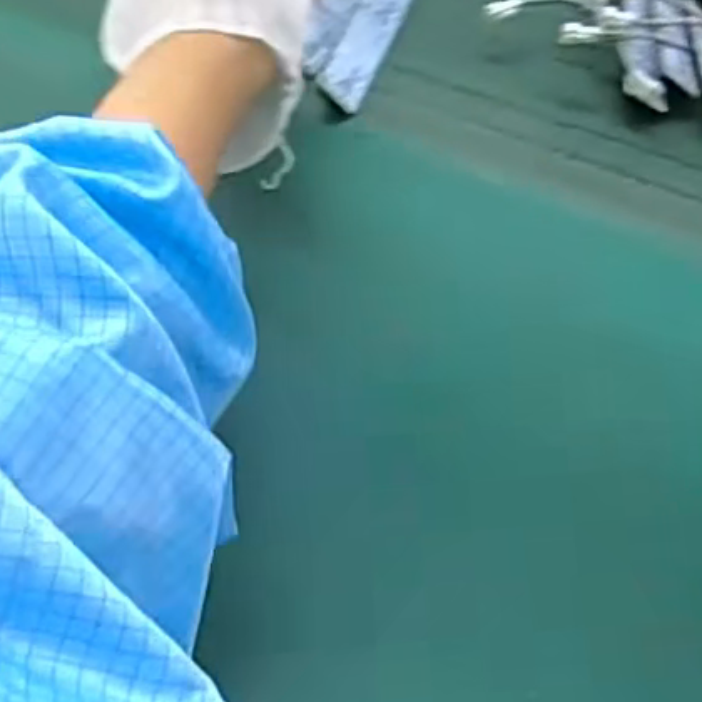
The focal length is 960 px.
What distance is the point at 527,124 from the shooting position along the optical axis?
1.606 ft

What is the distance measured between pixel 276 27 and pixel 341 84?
10.8 centimetres

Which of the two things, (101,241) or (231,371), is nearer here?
(101,241)

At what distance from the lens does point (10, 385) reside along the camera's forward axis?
0.230m

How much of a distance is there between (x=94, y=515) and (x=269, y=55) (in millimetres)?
213

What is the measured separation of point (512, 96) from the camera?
1.654 ft

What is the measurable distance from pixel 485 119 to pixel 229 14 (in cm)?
16.5

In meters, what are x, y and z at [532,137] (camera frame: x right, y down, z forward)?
(0.094, -0.110, 0.484)

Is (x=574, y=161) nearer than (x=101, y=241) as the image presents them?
No

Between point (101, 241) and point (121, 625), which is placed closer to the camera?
point (121, 625)

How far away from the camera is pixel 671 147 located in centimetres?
47.4

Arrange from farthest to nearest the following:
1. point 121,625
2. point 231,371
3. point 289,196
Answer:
point 289,196 → point 231,371 → point 121,625

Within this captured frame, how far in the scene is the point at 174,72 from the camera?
361 mm

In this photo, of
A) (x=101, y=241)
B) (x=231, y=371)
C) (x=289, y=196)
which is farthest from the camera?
(x=289, y=196)

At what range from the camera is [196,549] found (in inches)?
10.64

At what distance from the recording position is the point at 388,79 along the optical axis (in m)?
0.515

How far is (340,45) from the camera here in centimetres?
50.9

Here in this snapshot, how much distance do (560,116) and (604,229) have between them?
0.081 meters

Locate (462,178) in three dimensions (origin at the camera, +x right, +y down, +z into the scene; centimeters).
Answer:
(5.7, -8.7, 47.3)

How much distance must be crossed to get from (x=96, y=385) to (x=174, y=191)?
2.61 inches

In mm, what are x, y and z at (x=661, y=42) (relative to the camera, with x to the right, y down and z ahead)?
(165, -164, 491)

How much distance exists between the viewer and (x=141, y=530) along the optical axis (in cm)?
25.7

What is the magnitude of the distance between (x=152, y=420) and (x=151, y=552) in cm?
3.6
